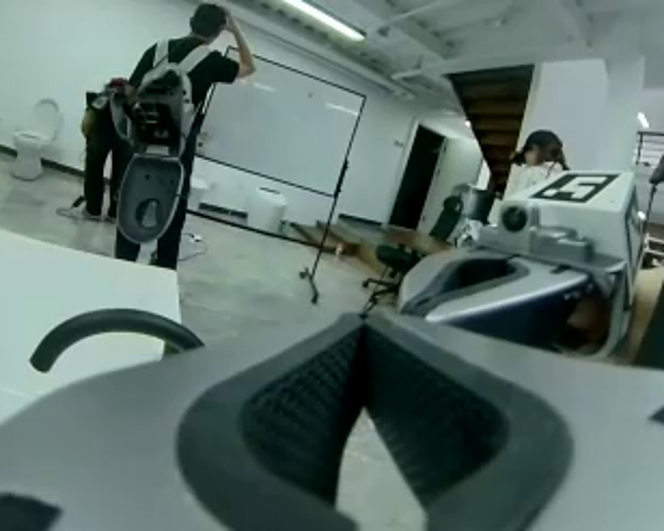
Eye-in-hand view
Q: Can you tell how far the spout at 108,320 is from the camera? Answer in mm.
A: 294 millimeters.
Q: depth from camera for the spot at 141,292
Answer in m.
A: 0.903 meters.
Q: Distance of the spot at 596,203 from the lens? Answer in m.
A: 0.158 meters.
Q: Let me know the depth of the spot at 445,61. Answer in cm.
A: 303.1 centimeters.
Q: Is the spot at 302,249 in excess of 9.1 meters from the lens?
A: No.
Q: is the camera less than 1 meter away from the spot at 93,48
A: No.
